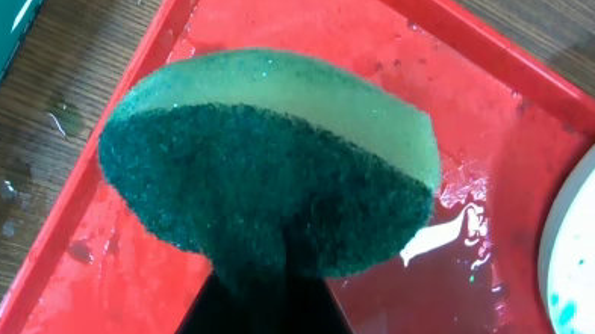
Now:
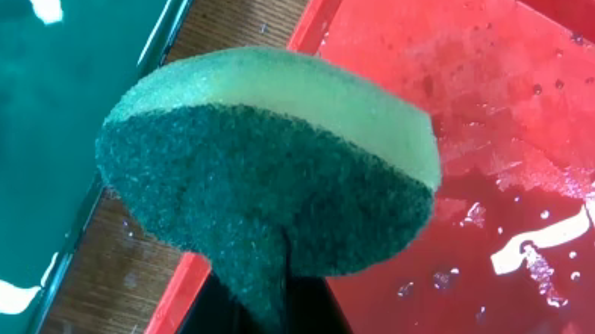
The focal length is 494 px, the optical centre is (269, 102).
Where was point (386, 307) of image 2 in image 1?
hidden
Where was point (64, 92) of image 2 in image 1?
out of view
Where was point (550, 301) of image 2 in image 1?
hidden
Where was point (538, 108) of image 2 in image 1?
[379, 83]
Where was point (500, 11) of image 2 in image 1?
out of view
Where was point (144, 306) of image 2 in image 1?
[21, 253]
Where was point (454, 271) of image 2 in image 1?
hidden
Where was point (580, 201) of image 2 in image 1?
hidden
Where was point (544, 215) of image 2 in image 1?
hidden
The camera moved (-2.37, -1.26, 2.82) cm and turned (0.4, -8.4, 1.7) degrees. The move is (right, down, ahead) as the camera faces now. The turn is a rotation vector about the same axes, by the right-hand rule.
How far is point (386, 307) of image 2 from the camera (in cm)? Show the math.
In image 1: hidden, so can't triangulate
Depth ≈ 21.1 cm
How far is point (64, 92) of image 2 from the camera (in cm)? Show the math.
In image 1: out of view, so can't triangulate
Depth ≈ 18.5 cm
